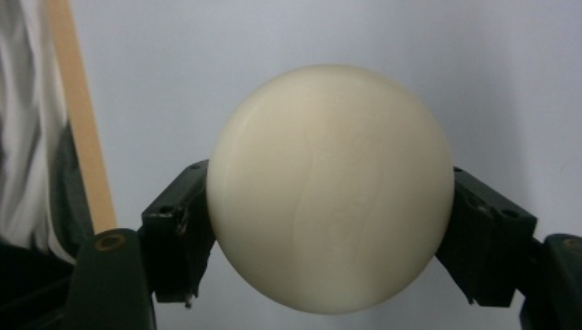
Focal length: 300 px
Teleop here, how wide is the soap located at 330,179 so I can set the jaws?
Best guess: 5.8 cm.
